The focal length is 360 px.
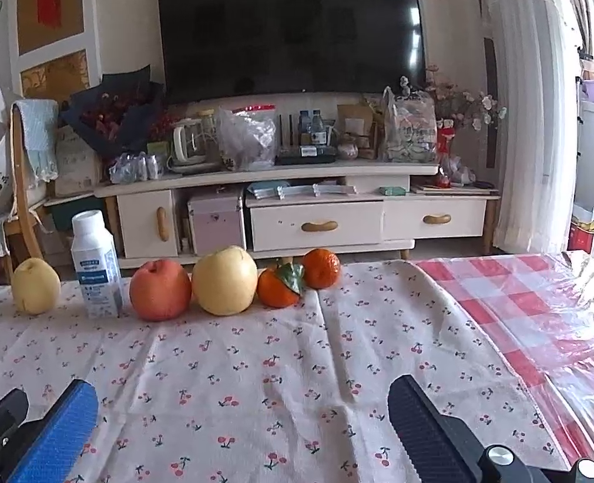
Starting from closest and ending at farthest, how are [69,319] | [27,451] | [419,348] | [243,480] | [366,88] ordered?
[27,451] < [243,480] < [419,348] < [69,319] < [366,88]

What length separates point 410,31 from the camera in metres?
1.486

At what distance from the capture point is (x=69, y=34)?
132.5 centimetres

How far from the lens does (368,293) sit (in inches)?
18.06

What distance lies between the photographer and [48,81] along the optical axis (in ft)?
4.543

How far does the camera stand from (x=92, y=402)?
3.67 inches

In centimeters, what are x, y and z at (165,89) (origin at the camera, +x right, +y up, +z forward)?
(-56.8, 70.4, 146.3)

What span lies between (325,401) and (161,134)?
4.855 ft

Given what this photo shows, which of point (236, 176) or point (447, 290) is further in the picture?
point (236, 176)

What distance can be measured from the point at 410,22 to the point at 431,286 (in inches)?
61.81

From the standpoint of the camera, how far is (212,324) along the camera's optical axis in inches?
15.85

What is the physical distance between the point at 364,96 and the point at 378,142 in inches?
9.70

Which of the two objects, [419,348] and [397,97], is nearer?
[419,348]

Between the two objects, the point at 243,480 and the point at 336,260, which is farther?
the point at 336,260

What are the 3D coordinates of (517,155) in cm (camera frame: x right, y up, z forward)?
(102.4, 41.6, 141.2)

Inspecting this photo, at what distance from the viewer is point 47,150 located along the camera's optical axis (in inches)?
50.95

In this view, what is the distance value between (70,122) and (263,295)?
4.489 feet

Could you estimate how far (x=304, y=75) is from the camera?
1526 millimetres

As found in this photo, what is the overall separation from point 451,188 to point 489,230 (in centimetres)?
31.6

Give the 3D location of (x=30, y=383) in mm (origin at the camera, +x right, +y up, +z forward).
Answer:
(-279, -145, 283)

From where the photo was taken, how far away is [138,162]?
4.342 ft

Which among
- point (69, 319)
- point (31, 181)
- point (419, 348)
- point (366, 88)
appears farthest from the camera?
point (366, 88)

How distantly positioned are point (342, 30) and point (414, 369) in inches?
62.60
